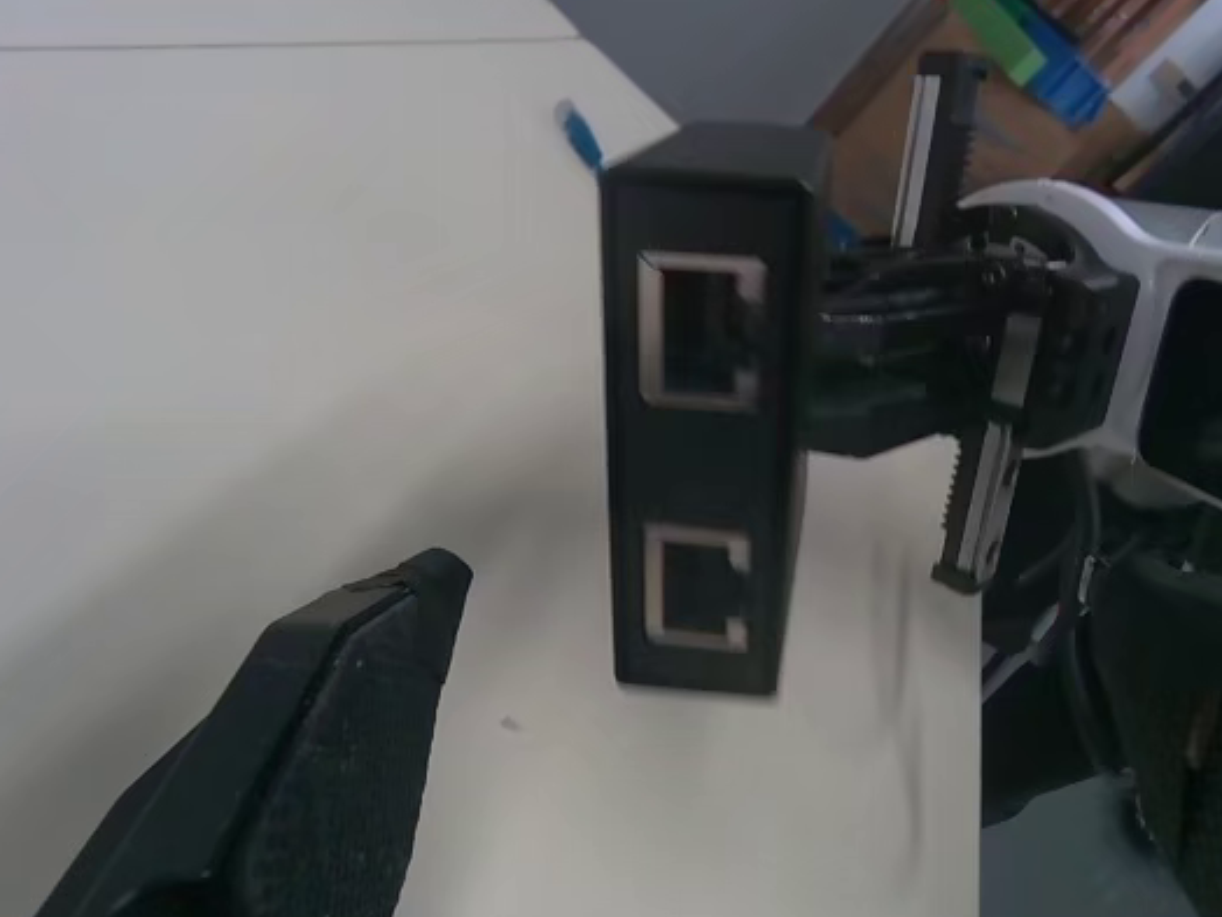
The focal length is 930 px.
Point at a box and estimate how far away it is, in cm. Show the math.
Pixel: (705, 414)
Endpoints: (604, 407), (797, 411)
Apparent span = √((797 - 604)² + (411 - 407)²) = 193 px
Physical span ≈ 2.0 cm
Depth = focal length · physical span / apparent span = 930 · 2.0 / 193 = 9.6 cm
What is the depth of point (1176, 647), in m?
0.082
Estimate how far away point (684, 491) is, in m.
0.100
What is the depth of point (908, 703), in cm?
35.5
